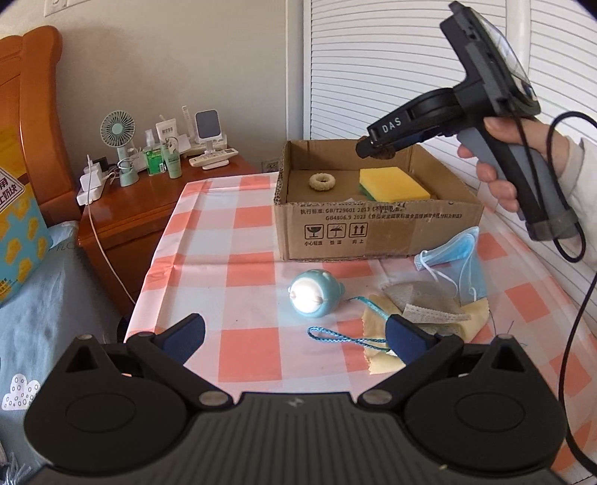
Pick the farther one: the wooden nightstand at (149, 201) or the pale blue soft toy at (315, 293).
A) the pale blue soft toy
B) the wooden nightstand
B
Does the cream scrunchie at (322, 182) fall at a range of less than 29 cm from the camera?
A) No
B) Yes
A
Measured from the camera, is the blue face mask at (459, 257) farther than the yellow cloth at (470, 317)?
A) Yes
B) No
A
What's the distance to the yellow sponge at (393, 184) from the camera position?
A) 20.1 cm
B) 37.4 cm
B
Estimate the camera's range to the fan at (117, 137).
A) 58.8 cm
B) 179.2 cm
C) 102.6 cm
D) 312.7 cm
A
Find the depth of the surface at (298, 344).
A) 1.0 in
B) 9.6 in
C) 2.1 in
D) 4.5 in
B
